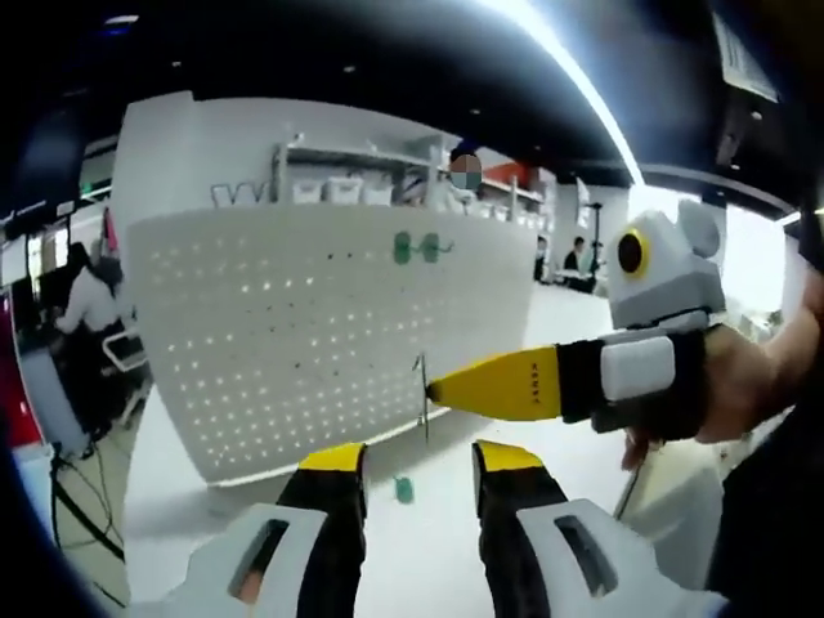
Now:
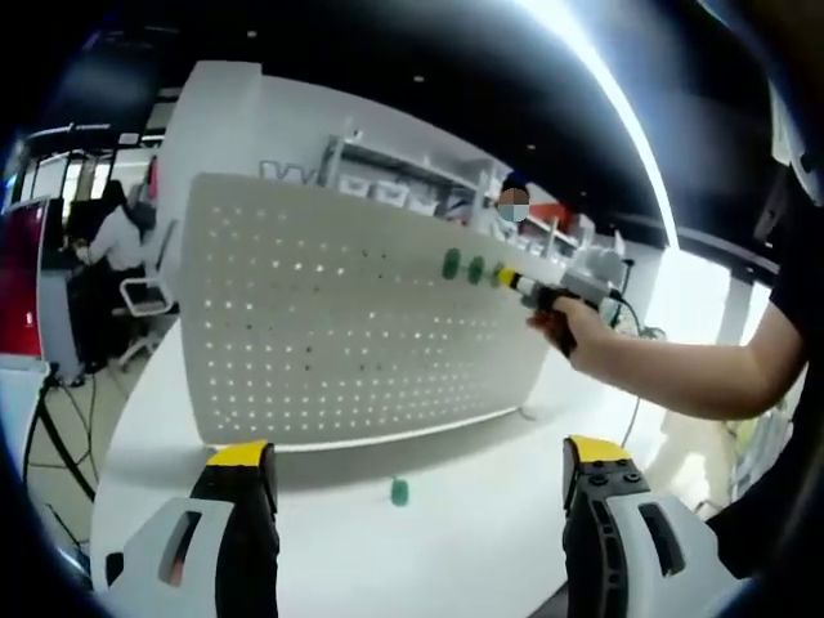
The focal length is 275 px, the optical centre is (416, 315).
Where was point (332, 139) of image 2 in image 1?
[276, 148]
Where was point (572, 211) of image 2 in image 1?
[530, 167]
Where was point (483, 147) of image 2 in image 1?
[427, 122]
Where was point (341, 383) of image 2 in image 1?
[320, 393]
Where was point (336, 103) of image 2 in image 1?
[273, 112]
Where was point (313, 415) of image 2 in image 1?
[302, 431]
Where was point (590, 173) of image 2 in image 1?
[540, 127]
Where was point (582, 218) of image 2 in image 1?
[541, 171]
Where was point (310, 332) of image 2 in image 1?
[275, 351]
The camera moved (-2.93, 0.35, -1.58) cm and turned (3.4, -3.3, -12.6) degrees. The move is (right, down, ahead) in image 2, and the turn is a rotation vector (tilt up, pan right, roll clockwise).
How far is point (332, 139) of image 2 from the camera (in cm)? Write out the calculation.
Match in image 1: (276, 148)
Lens distortion: too large to triangulate
Depth ~ 220.4 cm
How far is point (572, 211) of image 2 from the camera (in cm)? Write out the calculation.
Match in image 1: (530, 167)
Lens distortion: too large to triangulate
Depth ~ 417.4 cm
